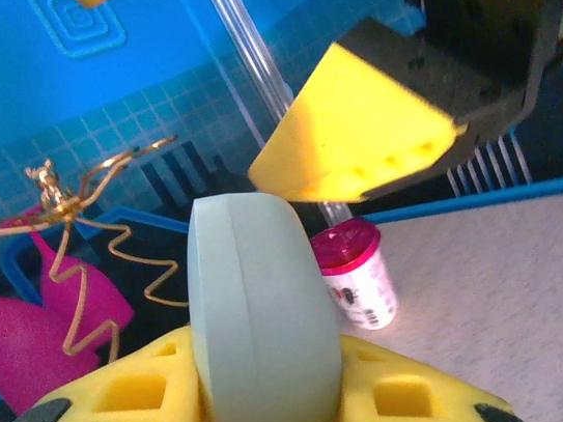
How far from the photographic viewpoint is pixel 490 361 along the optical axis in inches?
14.06

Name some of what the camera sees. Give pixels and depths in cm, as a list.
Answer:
- pink-capped bottle (357, 283): 44.4 cm

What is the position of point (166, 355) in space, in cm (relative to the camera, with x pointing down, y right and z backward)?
(2.8, -2.3, -7.8)

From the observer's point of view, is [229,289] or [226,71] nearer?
[229,289]

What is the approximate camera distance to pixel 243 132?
30.08 inches

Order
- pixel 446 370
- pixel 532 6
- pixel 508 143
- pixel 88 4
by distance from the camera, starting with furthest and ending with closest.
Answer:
1. pixel 508 143
2. pixel 446 370
3. pixel 532 6
4. pixel 88 4

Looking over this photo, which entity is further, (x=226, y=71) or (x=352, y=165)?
(x=226, y=71)

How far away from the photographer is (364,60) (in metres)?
0.142

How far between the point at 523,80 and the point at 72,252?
0.554 metres

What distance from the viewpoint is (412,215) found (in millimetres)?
751

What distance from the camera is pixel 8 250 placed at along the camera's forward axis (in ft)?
1.585

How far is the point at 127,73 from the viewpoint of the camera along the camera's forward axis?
627 millimetres

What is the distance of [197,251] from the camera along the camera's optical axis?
0.247ft

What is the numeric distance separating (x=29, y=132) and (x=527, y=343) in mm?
616

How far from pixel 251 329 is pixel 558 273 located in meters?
0.451

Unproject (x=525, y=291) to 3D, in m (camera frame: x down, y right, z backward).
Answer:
(0.081, 0.245, -0.412)

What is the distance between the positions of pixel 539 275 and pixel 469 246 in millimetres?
117

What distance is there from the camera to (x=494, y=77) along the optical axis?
0.122 m
